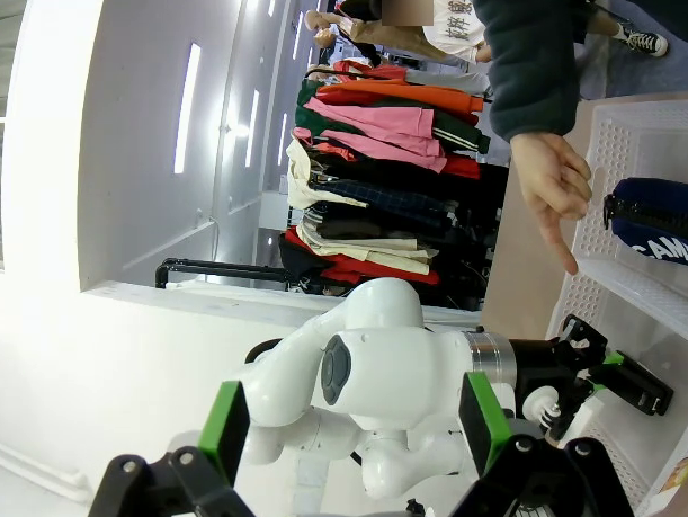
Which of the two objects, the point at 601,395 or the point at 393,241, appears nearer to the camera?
the point at 601,395

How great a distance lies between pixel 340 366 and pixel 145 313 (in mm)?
1726

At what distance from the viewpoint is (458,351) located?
357 millimetres

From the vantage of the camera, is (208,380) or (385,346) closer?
(385,346)

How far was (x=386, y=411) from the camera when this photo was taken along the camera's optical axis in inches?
13.74

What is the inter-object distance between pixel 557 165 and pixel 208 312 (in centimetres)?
174.0

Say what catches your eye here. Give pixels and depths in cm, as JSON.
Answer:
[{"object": "navy blue pouch", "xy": [659, 228], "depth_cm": 30.2}]

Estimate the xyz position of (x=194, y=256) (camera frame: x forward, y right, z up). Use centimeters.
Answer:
(348.9, -133.4, 2.4)

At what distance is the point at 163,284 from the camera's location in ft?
7.244

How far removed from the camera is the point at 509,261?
33.27 inches

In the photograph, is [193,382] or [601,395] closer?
[601,395]

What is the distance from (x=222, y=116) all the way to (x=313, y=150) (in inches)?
87.64

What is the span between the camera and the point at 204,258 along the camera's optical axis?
3.780 m

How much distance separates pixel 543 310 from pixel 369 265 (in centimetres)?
143.0

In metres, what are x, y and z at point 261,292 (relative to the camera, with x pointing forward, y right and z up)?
(2.248, -0.458, -0.187)

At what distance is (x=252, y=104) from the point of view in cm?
451.9

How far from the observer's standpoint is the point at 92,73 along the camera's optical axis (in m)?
1.615

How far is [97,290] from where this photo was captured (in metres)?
1.883
